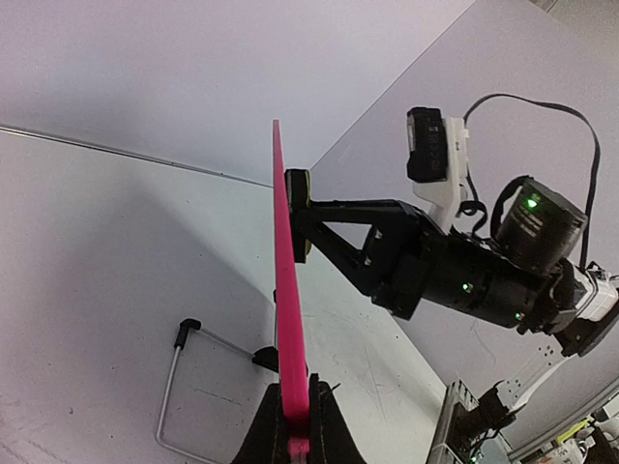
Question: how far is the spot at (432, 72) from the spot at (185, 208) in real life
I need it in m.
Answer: ~0.765 m.

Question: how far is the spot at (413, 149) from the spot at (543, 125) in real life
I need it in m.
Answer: ~0.723 m.

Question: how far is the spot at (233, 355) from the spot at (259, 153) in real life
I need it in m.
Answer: ~0.545 m.

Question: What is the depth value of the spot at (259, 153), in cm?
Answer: ~80.0 cm.

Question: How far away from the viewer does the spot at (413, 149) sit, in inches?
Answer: ~8.9 in.

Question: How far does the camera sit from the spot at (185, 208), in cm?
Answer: ~52.9 cm.

